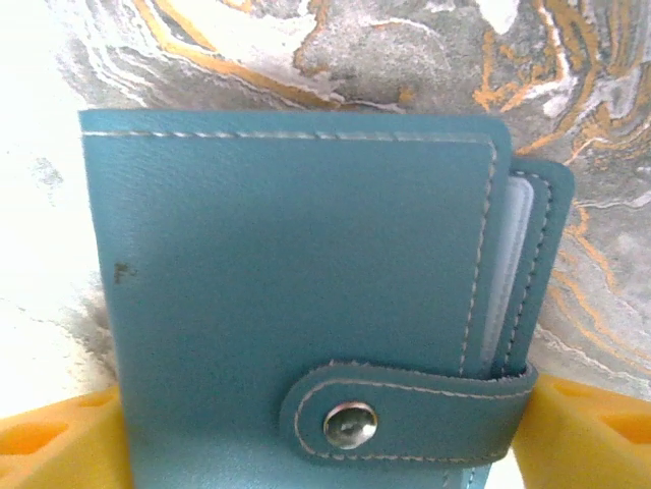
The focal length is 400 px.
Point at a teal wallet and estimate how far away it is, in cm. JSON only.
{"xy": [295, 265], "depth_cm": 6.2}
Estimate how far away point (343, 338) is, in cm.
6.7
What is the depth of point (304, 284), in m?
0.063
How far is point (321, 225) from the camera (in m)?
0.060
